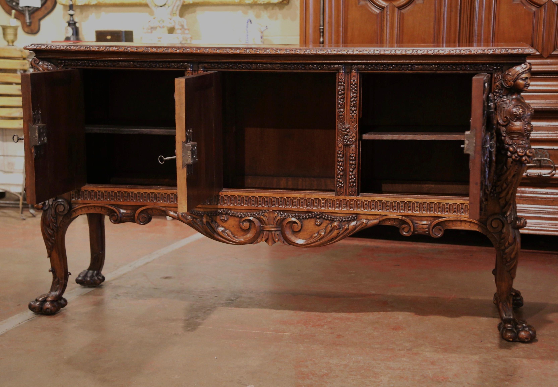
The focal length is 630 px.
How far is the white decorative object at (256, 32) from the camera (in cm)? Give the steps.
Edge pixels: (250, 18), (250, 43)
Physical span: about 19.1 cm
Span in pixels = 43 - 18 = 25 px
Depth = focal length * physical span / span in pixels = 630 * 19.1 / 25 = 481.3 cm
